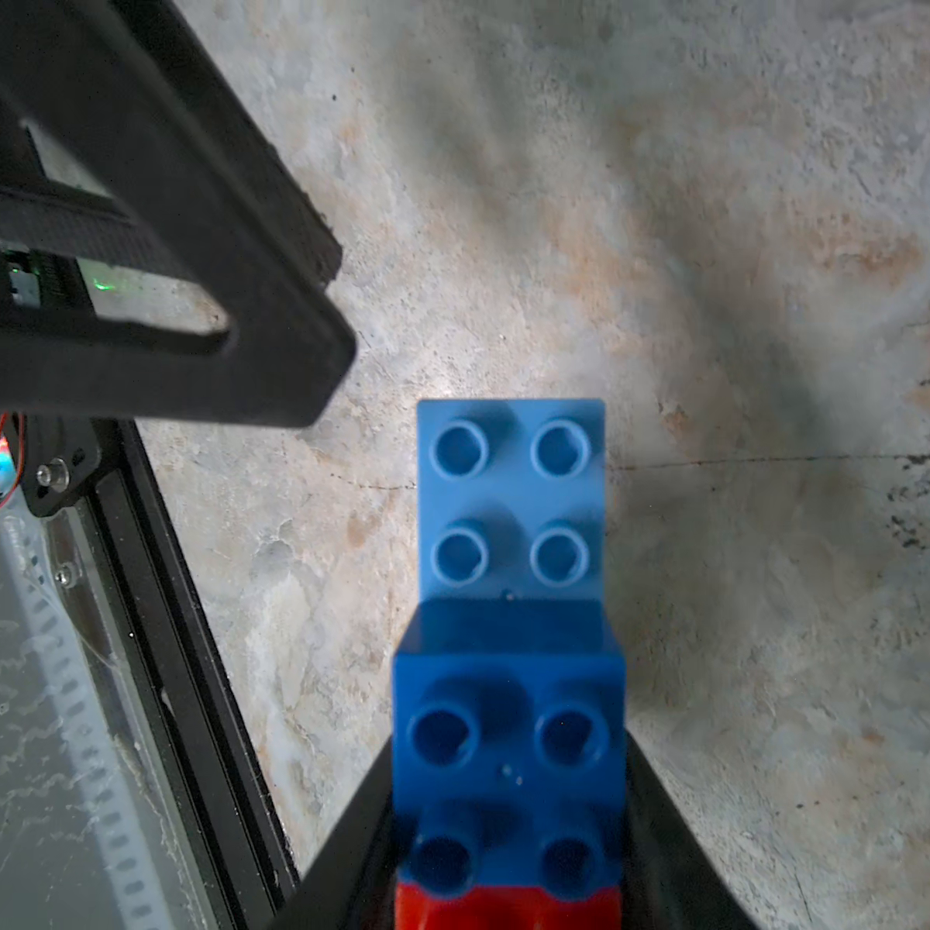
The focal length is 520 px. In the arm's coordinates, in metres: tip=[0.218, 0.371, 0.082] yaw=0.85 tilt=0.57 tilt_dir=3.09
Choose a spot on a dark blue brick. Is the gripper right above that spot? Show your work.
Dark blue brick: at (510, 749)
Spot straight below the gripper: (497, 758)
Error right in the image ~ 0.009 m
Error up in the image ~ 0.015 m
Image right, in the arm's axes = (cos(yaw), sin(yaw)) = (cos(0.85), sin(0.85)) = (0.660, 0.751)
Image up, in the arm's axes = (-sin(yaw), cos(yaw)) = (-0.751, 0.660)
Move = error right * image right + error up * image up = 0.009 * (0.660, 0.751) + 0.015 * (-0.751, 0.660) = (-0.005, 0.017) m
New position = tip + move = (0.218, 0.371) + (-0.005, 0.017) = (0.213, 0.388) m
Length of the move = sqrt((-0.005)**2 + 0.017**2) = 0.018 m
Lined up (within 0.02 m)? 0.018 < 0.02, so yes
